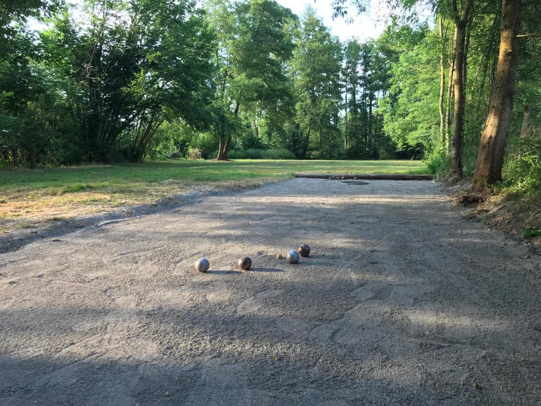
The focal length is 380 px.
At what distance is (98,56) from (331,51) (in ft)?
121

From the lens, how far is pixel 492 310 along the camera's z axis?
9.13 ft

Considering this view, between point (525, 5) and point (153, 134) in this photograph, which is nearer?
point (525, 5)

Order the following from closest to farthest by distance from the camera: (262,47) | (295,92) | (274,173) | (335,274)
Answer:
(335,274) < (274,173) < (262,47) < (295,92)

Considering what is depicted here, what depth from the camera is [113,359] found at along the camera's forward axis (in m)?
2.12

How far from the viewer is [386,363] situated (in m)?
2.09

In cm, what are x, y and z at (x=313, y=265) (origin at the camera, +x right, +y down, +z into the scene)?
(44, 64, 388)

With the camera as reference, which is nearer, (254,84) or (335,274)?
(335,274)

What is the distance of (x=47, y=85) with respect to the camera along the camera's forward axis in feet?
51.9

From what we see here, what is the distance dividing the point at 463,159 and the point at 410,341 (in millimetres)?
10799

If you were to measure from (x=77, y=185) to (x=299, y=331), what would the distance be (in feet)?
28.4

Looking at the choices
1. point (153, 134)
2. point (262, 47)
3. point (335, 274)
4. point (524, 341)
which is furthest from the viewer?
point (262, 47)

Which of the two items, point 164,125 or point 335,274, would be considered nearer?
point 335,274

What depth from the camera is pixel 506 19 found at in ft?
22.7

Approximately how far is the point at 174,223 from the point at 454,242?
402 cm

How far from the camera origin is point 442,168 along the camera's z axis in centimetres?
1361

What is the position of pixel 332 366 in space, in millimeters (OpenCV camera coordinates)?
(336, 892, 2064)

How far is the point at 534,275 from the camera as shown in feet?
11.6

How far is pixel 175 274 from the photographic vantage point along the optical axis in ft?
11.7

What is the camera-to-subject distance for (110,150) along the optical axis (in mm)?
22406

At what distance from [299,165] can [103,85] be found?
1274 cm

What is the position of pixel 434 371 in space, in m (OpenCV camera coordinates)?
(0.87, 0.90, 2.01)

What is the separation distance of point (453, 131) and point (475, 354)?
35.0 ft
